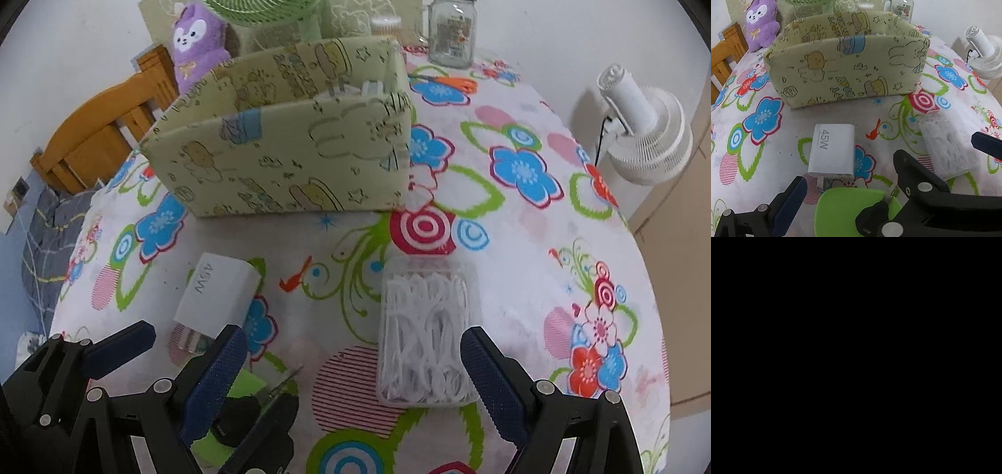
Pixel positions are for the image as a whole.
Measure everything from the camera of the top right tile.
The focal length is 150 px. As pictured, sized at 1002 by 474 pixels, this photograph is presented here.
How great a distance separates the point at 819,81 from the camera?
0.169m

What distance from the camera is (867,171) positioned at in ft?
0.495

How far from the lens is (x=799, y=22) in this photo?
21.5 cm

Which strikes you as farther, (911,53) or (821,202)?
(911,53)

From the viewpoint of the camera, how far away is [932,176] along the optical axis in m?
0.062

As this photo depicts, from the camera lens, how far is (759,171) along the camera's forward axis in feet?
0.498

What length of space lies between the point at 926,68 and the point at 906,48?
6.03 inches

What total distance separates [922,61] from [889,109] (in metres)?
0.082

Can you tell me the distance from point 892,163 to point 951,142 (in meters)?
0.083

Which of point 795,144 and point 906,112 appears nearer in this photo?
point 795,144

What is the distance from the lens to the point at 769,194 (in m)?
0.135

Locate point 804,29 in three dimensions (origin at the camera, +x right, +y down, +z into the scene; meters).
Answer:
(-0.102, -0.175, 0.229)

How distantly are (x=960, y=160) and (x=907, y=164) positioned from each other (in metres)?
0.115

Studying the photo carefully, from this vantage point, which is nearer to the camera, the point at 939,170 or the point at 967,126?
the point at 939,170

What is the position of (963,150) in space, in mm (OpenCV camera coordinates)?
(146, 39, 154)

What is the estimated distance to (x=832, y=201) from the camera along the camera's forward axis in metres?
0.127

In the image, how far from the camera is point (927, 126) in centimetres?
17.1
